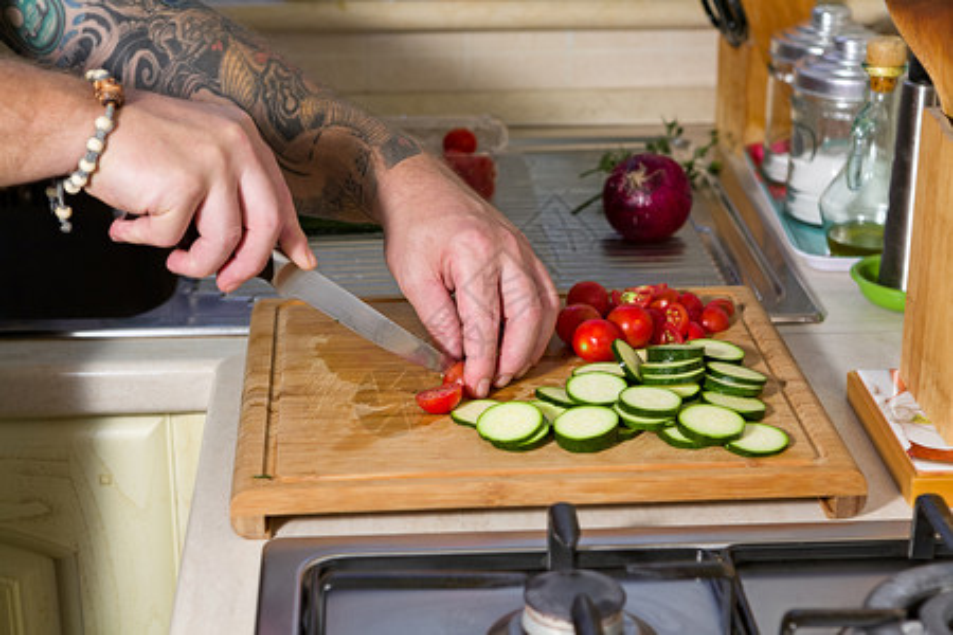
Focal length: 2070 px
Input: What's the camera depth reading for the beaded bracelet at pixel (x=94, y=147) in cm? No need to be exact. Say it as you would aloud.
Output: One hundred twenty centimetres.
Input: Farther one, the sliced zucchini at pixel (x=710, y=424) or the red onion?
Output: The red onion.
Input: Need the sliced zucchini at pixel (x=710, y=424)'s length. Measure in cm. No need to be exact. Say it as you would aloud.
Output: Four centimetres.
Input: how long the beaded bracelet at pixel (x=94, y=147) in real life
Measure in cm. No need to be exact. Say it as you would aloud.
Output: Nine centimetres.
